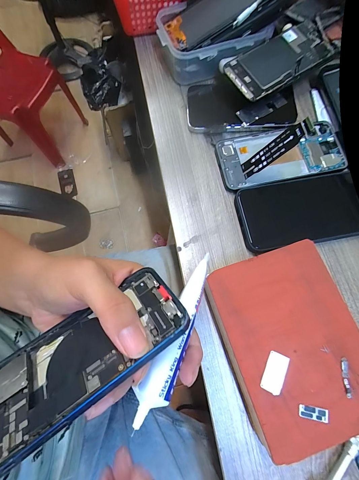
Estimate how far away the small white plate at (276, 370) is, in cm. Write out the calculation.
Edge pixels: (281, 354), (269, 392)
Real size ≈ 3.4 cm
Size in the image = √((281 - 269)² + (392 - 354)²) = 40 px
Focal length ≈ 240 px
Distance = focal length · real size / size in the image = 240 · 3.4 / 40 = 20.4 cm
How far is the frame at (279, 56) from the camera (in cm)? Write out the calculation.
Edge pixels: (235, 86), (325, 37)
Real size ≈ 13.4 cm
Size in the image = √((325 - 235)² + (86 - 37)²) = 102 px
Distance = focal length · real size / size in the image = 240 · 13.4 / 102 = 31.5 cm
